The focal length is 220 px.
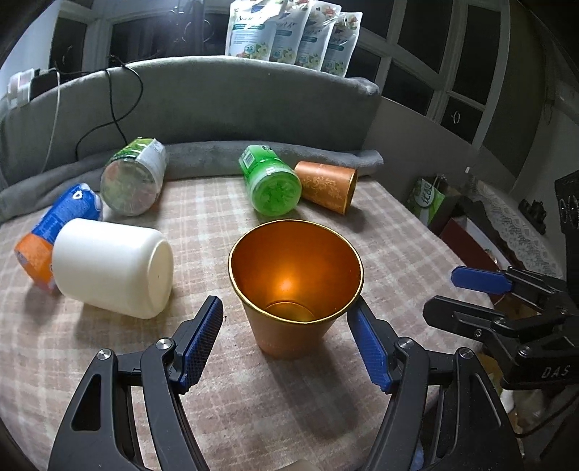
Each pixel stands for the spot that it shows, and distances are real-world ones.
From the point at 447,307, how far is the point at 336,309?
0.227ft

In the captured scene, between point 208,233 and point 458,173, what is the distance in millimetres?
967

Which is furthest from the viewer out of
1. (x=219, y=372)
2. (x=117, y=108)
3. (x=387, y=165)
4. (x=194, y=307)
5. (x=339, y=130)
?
(x=387, y=165)

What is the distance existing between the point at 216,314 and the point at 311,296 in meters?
0.07

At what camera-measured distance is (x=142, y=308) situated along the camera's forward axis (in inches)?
4.93

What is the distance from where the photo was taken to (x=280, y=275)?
0.15 meters

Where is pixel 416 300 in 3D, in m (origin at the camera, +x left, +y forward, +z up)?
(-0.149, 0.215, -0.068)

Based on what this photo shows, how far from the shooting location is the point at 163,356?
6.5cm

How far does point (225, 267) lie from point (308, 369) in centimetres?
12.2

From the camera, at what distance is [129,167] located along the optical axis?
0.19 m

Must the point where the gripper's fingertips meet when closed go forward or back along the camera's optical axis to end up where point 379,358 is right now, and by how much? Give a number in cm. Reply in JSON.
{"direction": "back", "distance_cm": 6.1}

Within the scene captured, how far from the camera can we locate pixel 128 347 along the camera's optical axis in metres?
0.13

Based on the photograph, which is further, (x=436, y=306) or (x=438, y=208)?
(x=438, y=208)

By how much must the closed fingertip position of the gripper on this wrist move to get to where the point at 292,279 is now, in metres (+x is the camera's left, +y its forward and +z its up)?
(-0.006, 0.026, 0.008)

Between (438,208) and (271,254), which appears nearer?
(271,254)

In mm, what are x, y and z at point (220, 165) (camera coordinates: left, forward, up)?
(102, 329, 119)

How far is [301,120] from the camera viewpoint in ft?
1.21

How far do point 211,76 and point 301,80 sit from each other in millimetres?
152

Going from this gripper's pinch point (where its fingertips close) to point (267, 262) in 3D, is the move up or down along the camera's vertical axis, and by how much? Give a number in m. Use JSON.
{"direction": "up", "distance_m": 0.020}

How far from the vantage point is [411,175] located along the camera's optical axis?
590 millimetres

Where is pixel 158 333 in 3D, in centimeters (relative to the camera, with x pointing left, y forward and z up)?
(10.1, 14.5, -7.3)

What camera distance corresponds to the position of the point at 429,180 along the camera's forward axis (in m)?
0.64

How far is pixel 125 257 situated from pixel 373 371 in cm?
15.1

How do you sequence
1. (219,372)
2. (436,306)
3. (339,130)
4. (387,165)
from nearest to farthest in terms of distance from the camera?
(436,306)
(219,372)
(339,130)
(387,165)

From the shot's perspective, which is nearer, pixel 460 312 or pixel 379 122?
pixel 460 312

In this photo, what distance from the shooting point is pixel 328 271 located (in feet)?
0.47

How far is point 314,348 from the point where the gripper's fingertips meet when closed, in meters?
0.07
